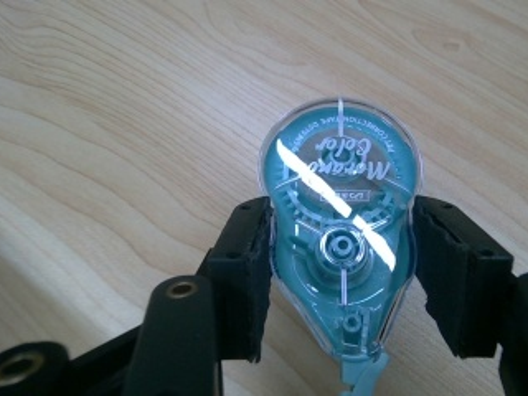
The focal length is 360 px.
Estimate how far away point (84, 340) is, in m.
0.14
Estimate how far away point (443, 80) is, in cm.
19.3
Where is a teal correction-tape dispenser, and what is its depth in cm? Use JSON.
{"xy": [339, 155], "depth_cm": 9.7}
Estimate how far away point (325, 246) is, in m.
0.09
